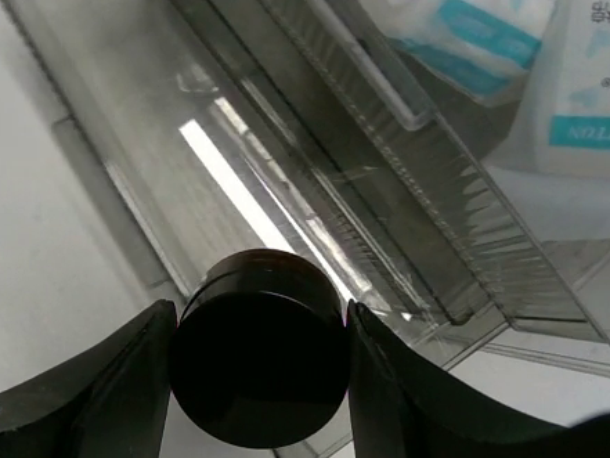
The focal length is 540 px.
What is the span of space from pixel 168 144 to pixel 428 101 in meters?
0.185

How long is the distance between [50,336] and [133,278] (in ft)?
0.171

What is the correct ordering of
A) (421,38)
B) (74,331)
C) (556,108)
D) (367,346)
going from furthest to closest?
1. (74,331)
2. (556,108)
3. (421,38)
4. (367,346)

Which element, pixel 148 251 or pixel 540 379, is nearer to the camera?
pixel 148 251

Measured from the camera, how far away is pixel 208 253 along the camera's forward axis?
295mm

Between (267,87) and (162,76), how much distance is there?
7.7 centimetres

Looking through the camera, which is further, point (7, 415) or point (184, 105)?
point (184, 105)

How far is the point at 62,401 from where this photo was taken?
7.7 cm

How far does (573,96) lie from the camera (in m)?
0.176

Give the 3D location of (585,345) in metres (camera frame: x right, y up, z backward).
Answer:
(0.086, -0.036, -0.167)

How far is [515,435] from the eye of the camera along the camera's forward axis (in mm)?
62

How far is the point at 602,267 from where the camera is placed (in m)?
0.164

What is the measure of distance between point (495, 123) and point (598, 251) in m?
0.060

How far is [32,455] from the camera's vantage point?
5.8 centimetres

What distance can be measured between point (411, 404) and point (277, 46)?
0.576 feet

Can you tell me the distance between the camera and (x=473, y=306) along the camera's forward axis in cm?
22.3

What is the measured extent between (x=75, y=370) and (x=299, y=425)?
0.059m

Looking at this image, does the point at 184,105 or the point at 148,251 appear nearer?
the point at 148,251

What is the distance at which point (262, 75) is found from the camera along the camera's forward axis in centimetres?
25.8

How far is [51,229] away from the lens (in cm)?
28.4

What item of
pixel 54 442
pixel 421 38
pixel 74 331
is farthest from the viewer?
pixel 74 331

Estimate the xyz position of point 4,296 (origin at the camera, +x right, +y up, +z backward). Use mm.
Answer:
(-157, -35, -275)

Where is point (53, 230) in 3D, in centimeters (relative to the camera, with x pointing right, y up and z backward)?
(-13.5, -0.1, -28.4)
